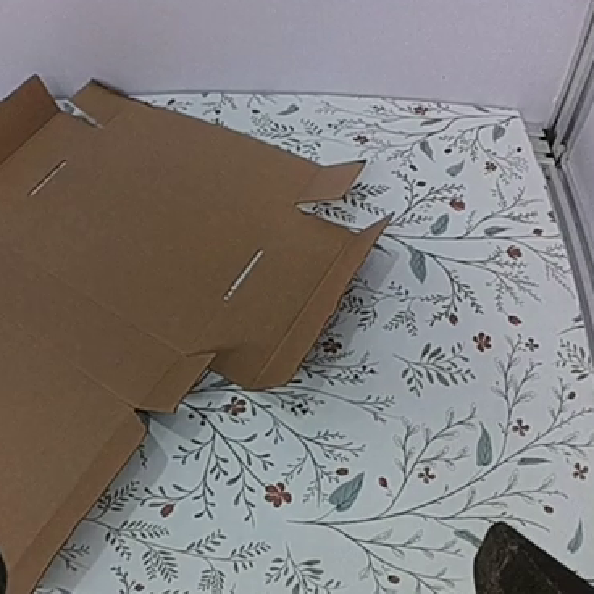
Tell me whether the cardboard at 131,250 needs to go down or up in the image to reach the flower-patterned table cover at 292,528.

down

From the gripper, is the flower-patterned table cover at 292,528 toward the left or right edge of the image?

right

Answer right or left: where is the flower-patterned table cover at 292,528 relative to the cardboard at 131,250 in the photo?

right

